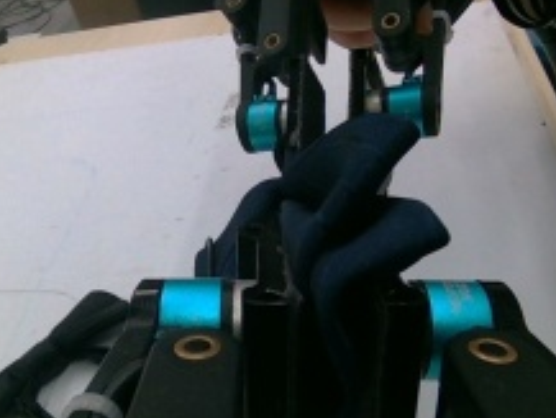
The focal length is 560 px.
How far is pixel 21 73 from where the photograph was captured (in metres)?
0.56

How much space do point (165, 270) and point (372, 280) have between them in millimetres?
240

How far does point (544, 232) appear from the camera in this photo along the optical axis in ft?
0.95

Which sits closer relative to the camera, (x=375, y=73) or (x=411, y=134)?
(x=411, y=134)

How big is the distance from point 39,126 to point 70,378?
27.2 centimetres

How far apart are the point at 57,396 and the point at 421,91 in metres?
0.22

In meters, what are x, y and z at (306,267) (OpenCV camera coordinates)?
(0.005, 0.010, 0.092)

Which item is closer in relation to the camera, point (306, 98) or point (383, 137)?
point (383, 137)

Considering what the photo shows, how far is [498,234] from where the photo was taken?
0.29 m

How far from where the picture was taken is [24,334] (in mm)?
293

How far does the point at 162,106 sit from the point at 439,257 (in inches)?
10.50

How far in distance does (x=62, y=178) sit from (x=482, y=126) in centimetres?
29.3

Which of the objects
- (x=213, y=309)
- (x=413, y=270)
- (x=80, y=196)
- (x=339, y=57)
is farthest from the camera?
(x=339, y=57)

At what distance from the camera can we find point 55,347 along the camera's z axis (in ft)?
0.86

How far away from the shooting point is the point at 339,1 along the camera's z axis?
8.16 inches

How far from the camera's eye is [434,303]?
8.2cm

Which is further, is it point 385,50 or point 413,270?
point 413,270

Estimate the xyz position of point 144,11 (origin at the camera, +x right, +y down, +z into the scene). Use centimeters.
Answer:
(-52.7, -77.5, 220.4)

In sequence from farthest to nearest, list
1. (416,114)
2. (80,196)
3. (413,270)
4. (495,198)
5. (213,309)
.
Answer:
(80,196) > (495,198) > (413,270) > (416,114) > (213,309)

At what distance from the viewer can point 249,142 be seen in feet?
0.56

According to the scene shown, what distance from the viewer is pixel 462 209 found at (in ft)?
1.02

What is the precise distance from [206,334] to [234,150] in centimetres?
32.6

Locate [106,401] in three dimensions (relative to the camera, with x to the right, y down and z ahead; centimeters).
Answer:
(-2.1, 2.4, 6.6)
